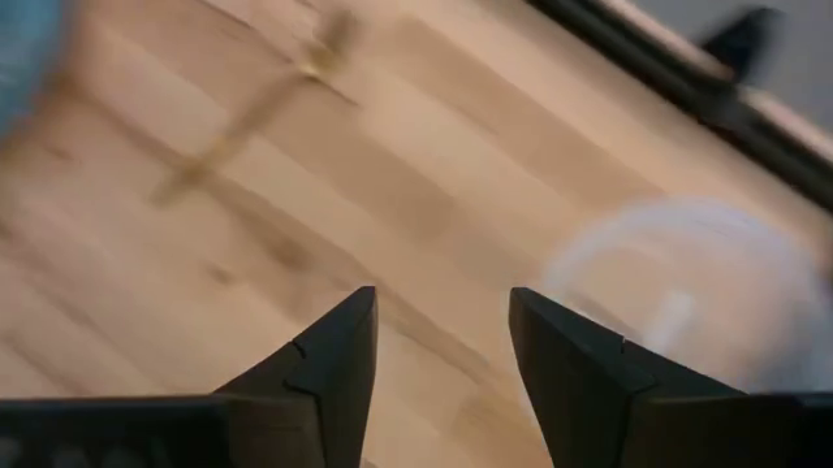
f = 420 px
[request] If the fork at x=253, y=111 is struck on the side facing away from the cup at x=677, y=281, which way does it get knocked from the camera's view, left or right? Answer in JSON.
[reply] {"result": "right"}
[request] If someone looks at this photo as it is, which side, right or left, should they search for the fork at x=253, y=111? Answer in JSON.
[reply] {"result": "left"}
